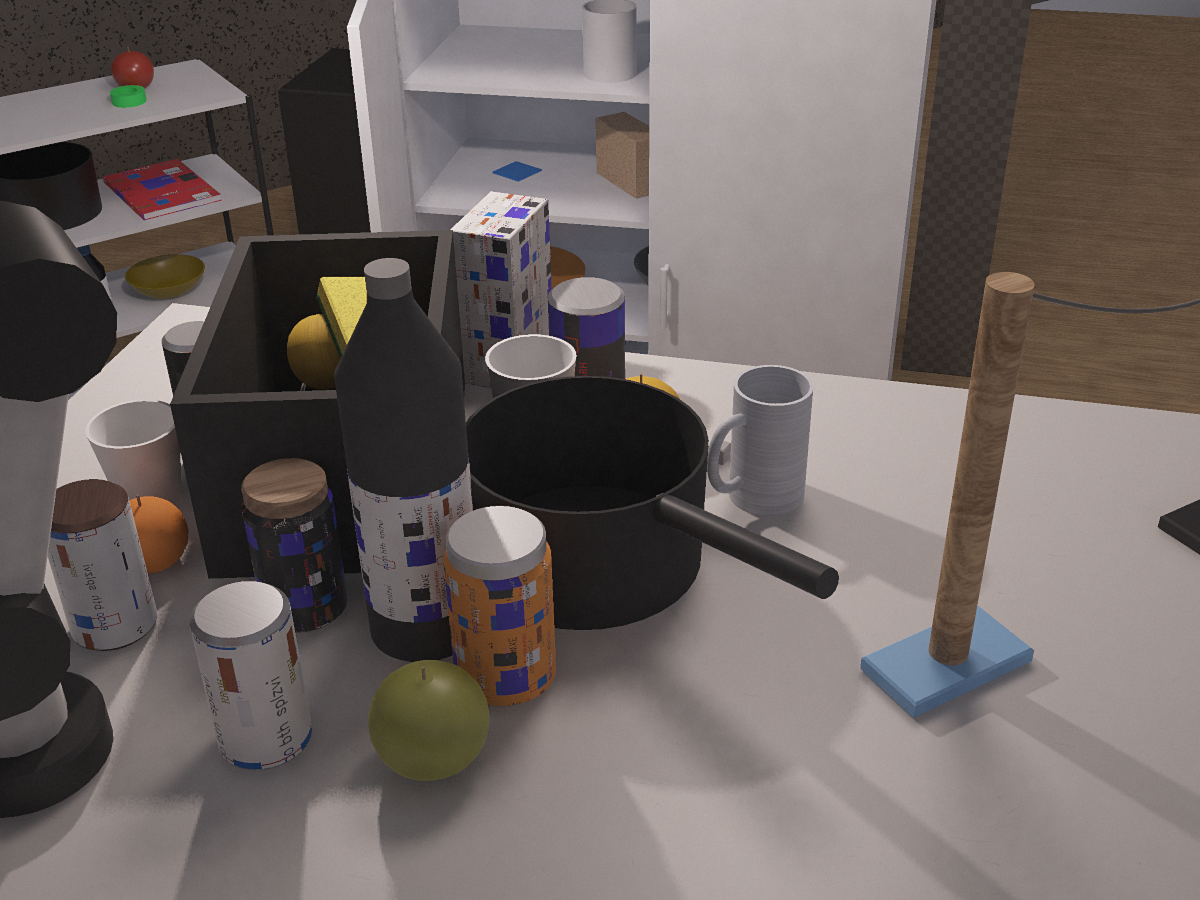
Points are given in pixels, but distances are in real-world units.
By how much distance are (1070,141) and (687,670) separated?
3.414 m

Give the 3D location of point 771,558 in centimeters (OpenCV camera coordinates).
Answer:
(11.7, 7.4, 93.7)

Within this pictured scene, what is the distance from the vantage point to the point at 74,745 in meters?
0.937

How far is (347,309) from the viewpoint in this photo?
119.1 cm

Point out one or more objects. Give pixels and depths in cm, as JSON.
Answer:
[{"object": "can", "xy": [590, 324], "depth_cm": 129.7}, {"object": "cup", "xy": [142, 460], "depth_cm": 118.0}]

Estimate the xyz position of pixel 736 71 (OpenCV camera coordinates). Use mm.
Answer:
(193, -536, 1951)

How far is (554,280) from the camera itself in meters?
2.397

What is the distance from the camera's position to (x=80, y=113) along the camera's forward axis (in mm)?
2243

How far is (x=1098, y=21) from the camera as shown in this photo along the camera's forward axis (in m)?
4.974

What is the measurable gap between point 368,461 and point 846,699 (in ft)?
1.273

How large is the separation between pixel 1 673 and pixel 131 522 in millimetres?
186

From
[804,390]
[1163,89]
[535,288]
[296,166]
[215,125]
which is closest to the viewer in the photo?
[804,390]

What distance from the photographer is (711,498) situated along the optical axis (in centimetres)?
122.5

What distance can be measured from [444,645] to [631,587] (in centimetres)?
15.0

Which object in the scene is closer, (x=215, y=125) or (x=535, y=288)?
(x=535, y=288)

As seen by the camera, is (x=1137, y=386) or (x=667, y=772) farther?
(x=1137, y=386)

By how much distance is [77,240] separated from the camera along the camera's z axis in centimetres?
225.7

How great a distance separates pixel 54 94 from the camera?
2.322m
